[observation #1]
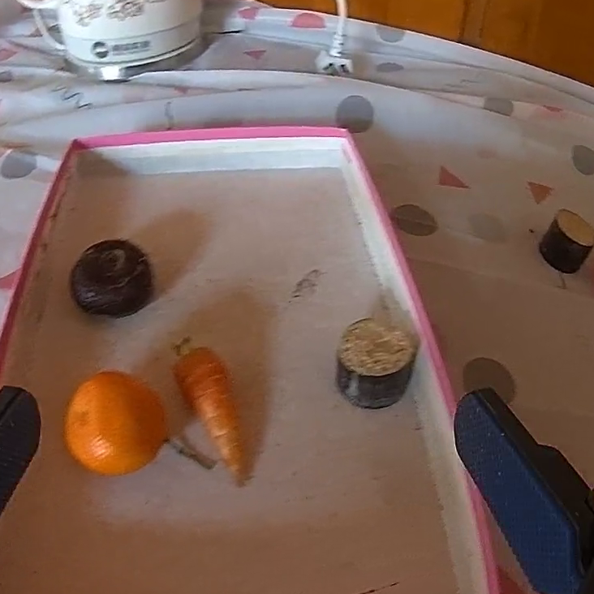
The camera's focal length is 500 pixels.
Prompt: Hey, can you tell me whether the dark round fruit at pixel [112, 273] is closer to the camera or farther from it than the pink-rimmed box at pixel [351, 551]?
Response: farther

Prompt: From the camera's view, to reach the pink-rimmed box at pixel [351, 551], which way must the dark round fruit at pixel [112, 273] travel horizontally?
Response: right

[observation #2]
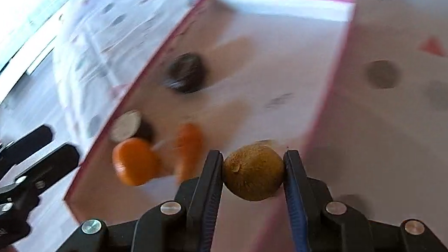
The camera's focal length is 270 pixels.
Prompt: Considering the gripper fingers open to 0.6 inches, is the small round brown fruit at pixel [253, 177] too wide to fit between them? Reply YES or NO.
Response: YES.

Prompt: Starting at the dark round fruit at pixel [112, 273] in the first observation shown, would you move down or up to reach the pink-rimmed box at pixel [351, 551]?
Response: down

